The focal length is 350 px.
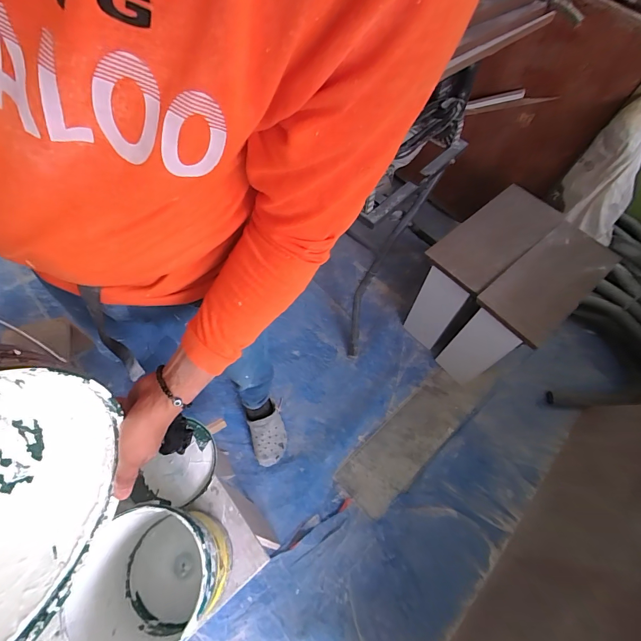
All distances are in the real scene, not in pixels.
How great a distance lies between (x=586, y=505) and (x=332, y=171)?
1290 millimetres

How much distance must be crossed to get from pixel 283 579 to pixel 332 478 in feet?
0.995

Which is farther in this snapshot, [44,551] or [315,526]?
[315,526]

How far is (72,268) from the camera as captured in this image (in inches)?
12.66

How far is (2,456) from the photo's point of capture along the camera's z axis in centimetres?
43.1

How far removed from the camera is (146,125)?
0.193 metres

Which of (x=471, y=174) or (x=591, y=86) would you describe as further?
(x=471, y=174)

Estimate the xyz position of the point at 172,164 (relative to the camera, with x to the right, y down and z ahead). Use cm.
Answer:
(-8.7, -9.2, 20.9)

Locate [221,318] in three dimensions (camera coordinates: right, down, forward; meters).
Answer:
(-0.109, -0.002, 0.389)

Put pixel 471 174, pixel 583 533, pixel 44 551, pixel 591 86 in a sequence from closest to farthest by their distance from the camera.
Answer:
pixel 44 551 → pixel 591 86 → pixel 583 533 → pixel 471 174

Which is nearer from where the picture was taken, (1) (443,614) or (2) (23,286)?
(1) (443,614)

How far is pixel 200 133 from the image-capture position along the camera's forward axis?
19.2cm

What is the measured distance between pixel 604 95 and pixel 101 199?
116.8cm

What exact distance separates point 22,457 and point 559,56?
56.27 inches

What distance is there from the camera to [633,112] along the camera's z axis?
0.841 meters

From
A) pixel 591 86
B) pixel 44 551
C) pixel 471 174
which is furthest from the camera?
pixel 471 174

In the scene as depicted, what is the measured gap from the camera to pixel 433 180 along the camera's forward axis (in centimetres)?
102.6

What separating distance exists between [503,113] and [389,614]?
158.3cm

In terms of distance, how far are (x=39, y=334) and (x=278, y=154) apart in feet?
5.297

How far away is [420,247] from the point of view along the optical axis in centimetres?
155.3

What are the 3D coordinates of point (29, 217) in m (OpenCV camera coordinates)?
(-0.213, -0.075, 0.258)

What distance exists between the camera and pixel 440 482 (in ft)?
3.922

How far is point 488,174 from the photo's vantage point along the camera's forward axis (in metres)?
1.193
